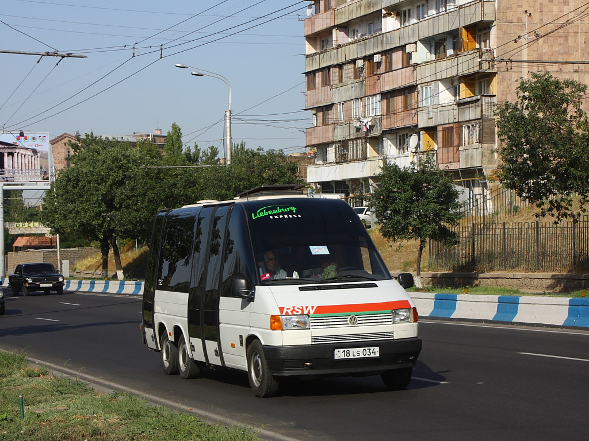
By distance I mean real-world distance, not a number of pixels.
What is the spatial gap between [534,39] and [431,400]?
1610 inches

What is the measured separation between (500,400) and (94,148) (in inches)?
2135

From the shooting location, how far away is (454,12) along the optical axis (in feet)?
156

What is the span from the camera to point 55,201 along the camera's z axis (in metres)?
57.9

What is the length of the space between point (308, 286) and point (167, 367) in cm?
383

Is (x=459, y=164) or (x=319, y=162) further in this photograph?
(x=319, y=162)

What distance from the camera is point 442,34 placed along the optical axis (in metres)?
49.4

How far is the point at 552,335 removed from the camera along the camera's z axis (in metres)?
16.1

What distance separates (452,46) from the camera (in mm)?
49469

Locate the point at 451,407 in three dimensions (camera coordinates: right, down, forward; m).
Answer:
(1.61, 1.93, 8.62)

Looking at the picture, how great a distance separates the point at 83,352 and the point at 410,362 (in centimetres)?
840

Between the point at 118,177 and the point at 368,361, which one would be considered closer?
the point at 368,361

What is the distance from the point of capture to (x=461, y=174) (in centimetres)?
4784

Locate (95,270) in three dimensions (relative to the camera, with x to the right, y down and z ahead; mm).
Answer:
(-17539, 4442, 73938)

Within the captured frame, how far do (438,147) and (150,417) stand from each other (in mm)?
42296

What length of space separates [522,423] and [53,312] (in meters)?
23.7

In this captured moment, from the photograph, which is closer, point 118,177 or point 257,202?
point 257,202

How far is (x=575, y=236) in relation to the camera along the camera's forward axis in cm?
2819

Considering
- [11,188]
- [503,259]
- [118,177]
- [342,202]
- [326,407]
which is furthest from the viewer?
[11,188]

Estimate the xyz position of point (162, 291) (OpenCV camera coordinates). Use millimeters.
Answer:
(-1961, 1064, 12445)

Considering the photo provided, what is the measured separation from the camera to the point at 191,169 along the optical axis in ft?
201

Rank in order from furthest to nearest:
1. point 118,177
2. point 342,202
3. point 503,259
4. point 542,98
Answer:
point 118,177
point 503,259
point 542,98
point 342,202

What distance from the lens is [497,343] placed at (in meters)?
15.0
